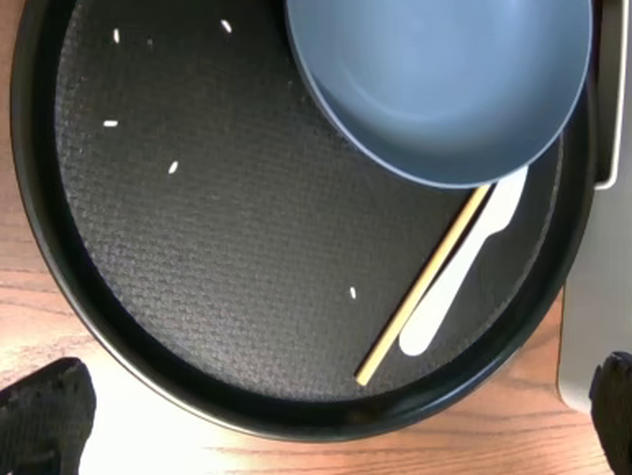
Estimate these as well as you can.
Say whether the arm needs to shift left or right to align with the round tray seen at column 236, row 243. Easy: left.
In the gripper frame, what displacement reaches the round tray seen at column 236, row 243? It's 5.8 cm left, 7.9 cm down and 17.9 cm forward.
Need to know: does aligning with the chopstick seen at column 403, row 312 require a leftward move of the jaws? no
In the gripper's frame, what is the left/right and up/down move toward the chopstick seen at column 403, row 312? To center the chopstick seen at column 403, row 312 on the tool axis, the gripper moves 3.7 cm right and 14.0 cm down.
